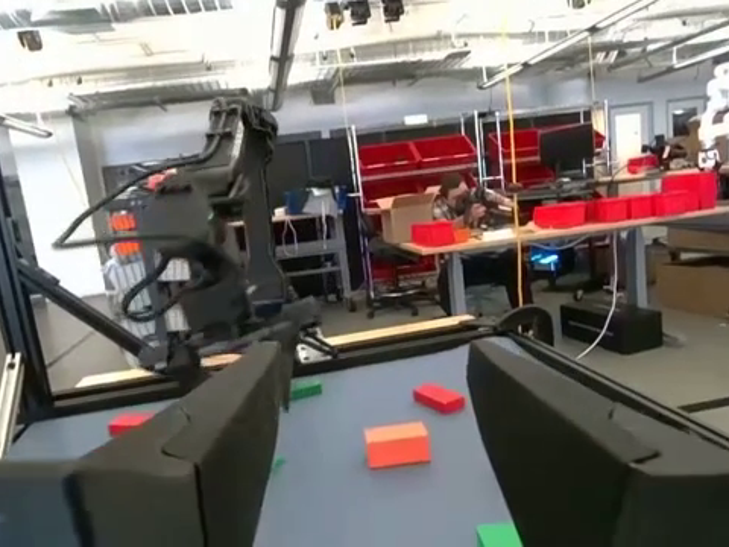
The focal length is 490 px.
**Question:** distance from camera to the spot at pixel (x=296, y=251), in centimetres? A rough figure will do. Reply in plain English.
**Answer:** From where the picture was taken, the spot at pixel (x=296, y=251) is about 418 cm away.

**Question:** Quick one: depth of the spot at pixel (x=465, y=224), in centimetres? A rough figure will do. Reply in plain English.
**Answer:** The camera is separated from the spot at pixel (x=465, y=224) by 280 cm.

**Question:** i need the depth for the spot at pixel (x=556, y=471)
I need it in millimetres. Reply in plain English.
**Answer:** The distance between the lens and the spot at pixel (x=556, y=471) is 75 mm.

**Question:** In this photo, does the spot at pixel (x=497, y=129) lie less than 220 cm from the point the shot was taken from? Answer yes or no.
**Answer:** no

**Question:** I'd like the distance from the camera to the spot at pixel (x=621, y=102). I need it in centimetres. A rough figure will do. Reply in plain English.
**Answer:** The distance from the camera to the spot at pixel (x=621, y=102) is 485 cm.

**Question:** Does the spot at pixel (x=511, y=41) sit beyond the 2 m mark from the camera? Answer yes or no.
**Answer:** yes

